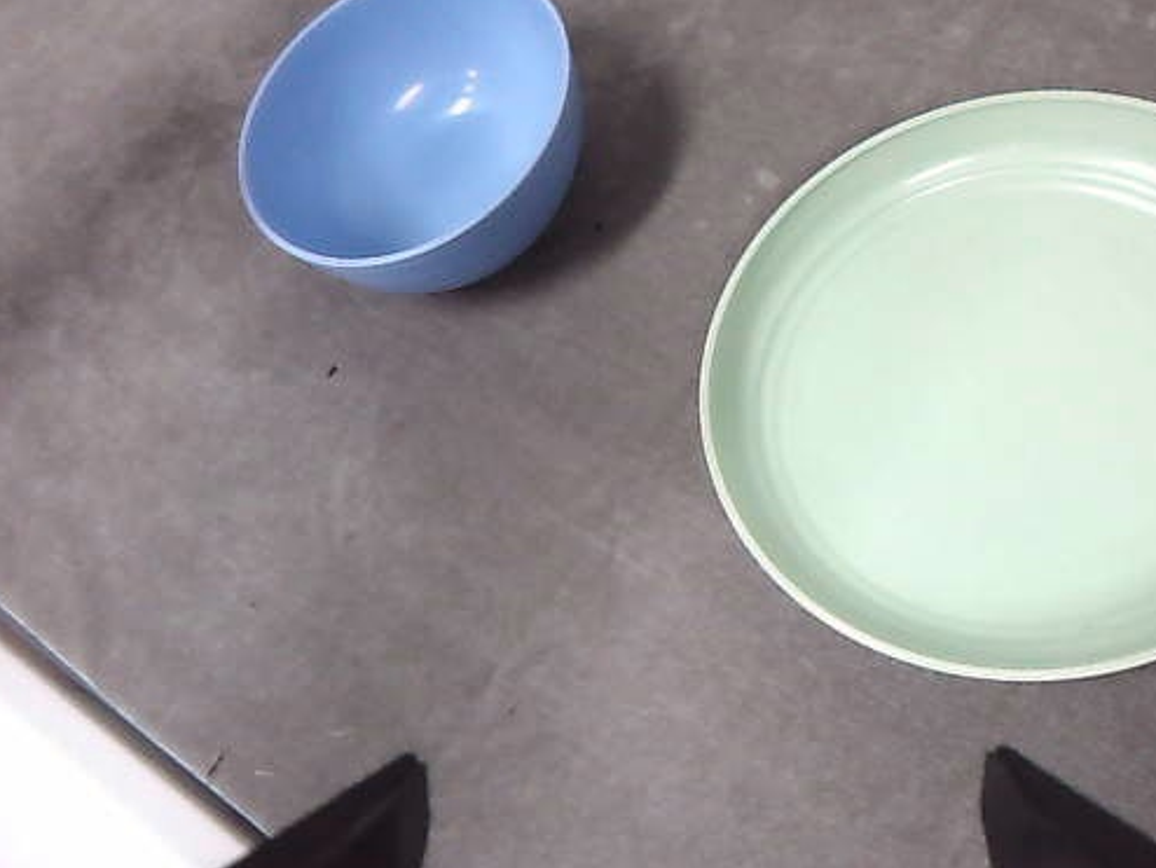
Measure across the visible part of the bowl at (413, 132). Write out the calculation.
Real size ≈ 13.1 cm
Opposite edges: (242, 133), (581, 133)
Apparent size = 581 - 242 = 339 px
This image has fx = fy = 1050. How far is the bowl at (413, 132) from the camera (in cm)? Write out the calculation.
Depth = focal length · real size / apparent size = 1050 · 13.1 / 339 = 40.6 cm
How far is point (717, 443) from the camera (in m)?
0.349
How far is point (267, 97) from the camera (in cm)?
40.7
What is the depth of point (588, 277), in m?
0.411
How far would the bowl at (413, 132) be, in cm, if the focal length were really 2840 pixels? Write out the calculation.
Depth = focal length · real size / apparent size = 2840 · 13.1 / 339 = 109.7 cm
